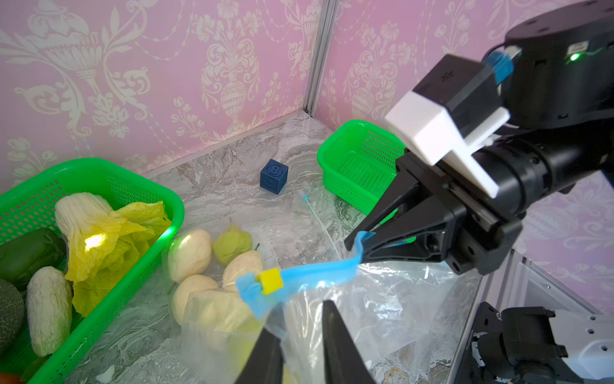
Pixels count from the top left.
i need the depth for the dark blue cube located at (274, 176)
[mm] Roughly 529 mm from the viewpoint.
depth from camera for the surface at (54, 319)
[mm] That's 301 mm.
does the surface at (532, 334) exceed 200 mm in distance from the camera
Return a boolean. True
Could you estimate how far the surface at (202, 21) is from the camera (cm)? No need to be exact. I'd say 44 cm.
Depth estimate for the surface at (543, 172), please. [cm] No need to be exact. It's roughly 16 cm from the lens.
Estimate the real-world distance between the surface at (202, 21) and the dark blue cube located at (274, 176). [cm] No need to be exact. 33 cm
